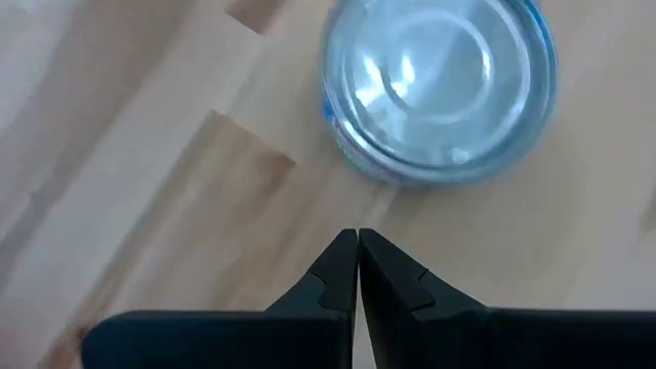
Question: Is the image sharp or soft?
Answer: The image looks soft and slightly blurry.

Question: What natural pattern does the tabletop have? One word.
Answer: woodgrain

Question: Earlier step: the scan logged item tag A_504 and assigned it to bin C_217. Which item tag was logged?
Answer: Tag A_504

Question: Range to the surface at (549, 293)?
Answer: 15.0 cm

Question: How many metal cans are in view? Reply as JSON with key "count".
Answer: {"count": 1}

